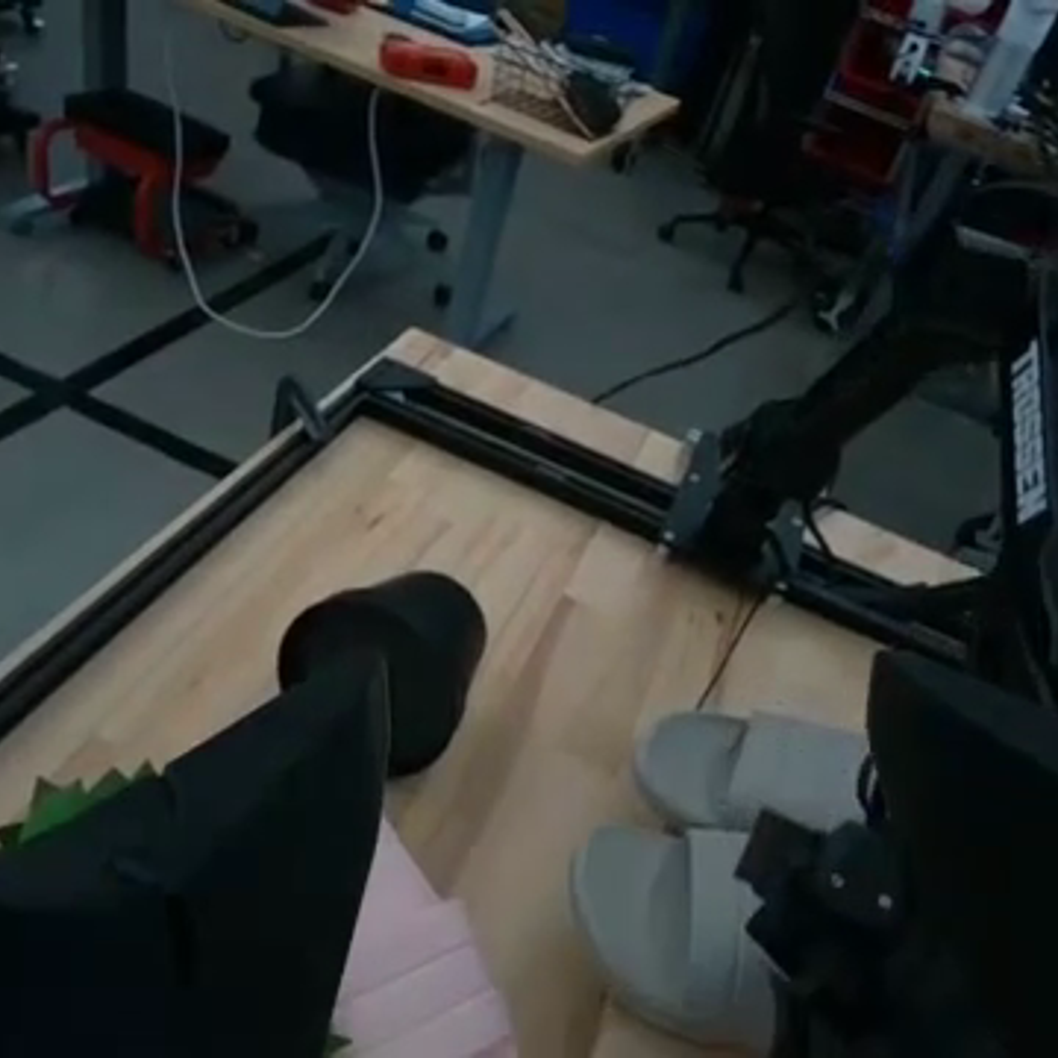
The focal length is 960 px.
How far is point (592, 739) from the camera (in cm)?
68.4
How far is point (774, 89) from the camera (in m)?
3.881
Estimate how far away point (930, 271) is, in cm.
51.7
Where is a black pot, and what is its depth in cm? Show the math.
Location: (407, 618)
Edges: (330, 600), (463, 712)
Apparent size = sqrt((463 - 330)^2 + (712 - 600)^2) = 174 px
True size: about 10.5 cm
Distance = focal length * true size / apparent size = 960 * 10.5 / 174 = 57.9 cm
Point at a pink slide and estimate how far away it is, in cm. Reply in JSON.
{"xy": [418, 1000], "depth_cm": 45.5}
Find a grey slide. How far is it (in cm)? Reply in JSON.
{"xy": [662, 897], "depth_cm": 50.3}
